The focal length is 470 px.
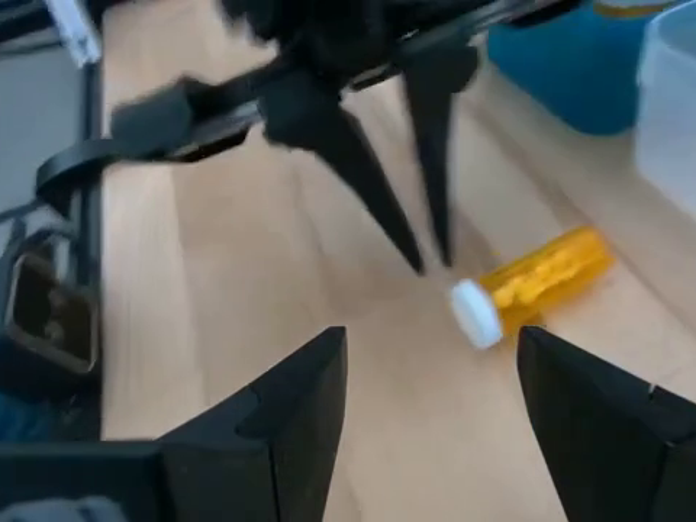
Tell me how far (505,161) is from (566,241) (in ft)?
0.23

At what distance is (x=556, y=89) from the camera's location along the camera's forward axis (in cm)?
24.0

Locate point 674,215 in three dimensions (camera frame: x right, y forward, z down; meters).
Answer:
(0.147, 0.198, -0.021)

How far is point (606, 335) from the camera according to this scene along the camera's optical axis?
0.17 meters

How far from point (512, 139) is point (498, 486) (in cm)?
17.7

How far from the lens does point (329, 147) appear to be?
161 mm

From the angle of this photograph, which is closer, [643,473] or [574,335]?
[643,473]

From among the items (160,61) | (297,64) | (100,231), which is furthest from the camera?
(160,61)

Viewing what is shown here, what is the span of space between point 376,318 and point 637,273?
0.366ft

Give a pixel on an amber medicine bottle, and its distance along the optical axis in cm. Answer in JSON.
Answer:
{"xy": [537, 283], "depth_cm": 17.8}

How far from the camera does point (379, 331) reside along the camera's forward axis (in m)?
0.20

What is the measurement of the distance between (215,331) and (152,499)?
189mm

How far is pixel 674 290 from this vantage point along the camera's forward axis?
17.8 centimetres

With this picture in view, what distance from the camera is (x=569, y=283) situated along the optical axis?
179mm

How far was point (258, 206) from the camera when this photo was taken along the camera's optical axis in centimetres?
26.5

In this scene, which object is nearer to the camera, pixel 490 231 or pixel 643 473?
pixel 643 473

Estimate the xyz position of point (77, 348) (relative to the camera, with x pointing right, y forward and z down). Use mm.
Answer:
(-114, 208, 37)

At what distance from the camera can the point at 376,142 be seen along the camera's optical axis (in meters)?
0.28
